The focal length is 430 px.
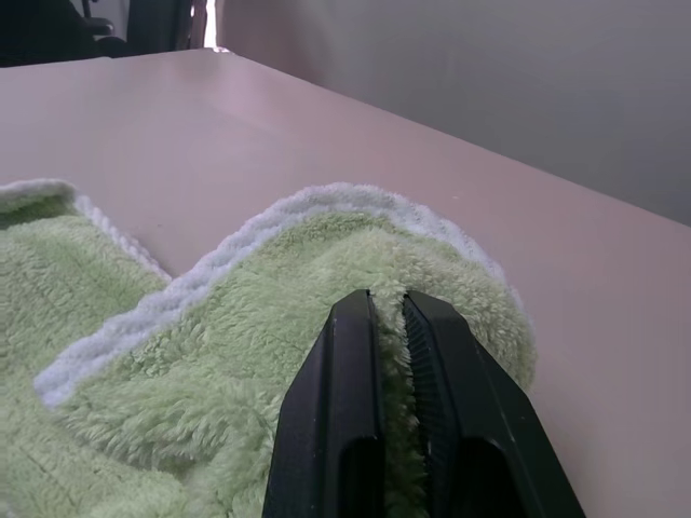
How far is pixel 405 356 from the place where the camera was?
85mm

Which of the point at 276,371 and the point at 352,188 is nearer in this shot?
the point at 276,371

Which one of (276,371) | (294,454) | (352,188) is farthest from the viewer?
(352,188)

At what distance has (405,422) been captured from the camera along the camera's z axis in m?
0.074

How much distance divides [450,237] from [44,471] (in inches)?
4.94

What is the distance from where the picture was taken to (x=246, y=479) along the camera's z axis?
83 millimetres

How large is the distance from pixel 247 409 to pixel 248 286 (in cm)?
3.6

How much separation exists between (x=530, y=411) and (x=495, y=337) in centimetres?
4.0

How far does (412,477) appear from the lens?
0.070 metres

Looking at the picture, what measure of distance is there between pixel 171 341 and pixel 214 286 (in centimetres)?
1.9

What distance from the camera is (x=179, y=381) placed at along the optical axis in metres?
0.100

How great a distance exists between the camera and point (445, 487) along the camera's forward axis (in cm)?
6.4

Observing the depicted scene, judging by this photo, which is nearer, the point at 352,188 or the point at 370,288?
the point at 370,288

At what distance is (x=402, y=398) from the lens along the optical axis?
0.078 m

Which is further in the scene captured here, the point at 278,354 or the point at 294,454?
the point at 278,354

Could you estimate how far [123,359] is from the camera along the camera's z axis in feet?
0.347

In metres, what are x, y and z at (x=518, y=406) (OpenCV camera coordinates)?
(0.028, 0.023, 0.066)

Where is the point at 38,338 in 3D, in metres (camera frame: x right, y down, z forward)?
(-0.092, 0.024, 0.129)

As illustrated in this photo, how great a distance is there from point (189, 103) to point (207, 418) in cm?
45.2

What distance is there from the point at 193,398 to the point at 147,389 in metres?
0.013

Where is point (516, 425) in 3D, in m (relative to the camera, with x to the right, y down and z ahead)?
(0.026, 0.025, 0.063)

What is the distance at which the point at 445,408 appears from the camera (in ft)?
0.211

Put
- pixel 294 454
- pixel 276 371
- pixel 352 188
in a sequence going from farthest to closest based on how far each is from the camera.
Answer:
1. pixel 352 188
2. pixel 276 371
3. pixel 294 454
